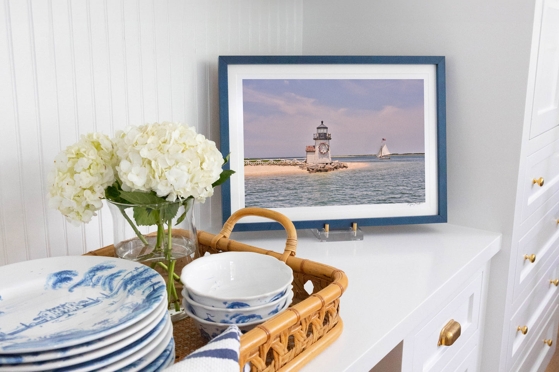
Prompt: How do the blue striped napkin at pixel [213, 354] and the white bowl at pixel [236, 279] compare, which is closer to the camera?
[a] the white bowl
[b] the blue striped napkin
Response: b

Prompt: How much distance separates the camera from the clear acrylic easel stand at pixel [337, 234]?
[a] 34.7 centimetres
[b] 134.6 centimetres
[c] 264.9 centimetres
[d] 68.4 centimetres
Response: b

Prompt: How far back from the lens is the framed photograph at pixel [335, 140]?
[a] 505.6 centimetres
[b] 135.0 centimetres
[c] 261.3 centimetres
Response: b

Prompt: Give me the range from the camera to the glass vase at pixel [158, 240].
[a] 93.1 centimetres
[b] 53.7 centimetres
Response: a

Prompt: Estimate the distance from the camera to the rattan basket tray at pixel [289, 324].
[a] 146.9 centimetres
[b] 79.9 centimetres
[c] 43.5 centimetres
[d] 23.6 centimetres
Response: b

